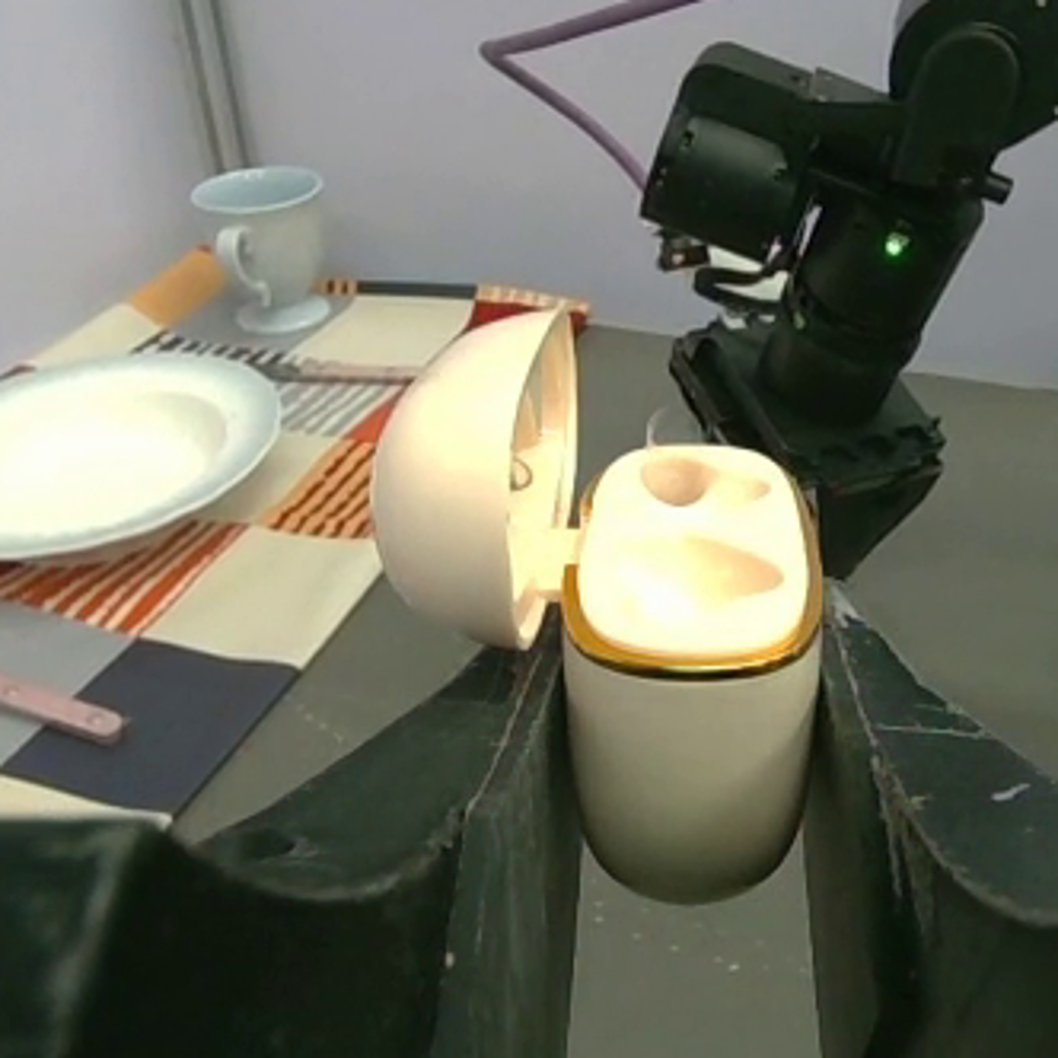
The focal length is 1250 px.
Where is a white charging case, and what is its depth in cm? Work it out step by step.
Location: (686, 584)
Edges: (454, 348), (799, 810)
Size in pixels = sqrt((799 - 454)^2 + (810 - 348)^2) = 577 px
Physical size: about 5.2 cm
Distance from the camera = focal length * physical size / size in pixels = 1250 * 5.2 / 577 = 11.3 cm
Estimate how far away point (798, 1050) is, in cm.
40.3
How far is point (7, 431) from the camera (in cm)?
69.9
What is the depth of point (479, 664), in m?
0.12
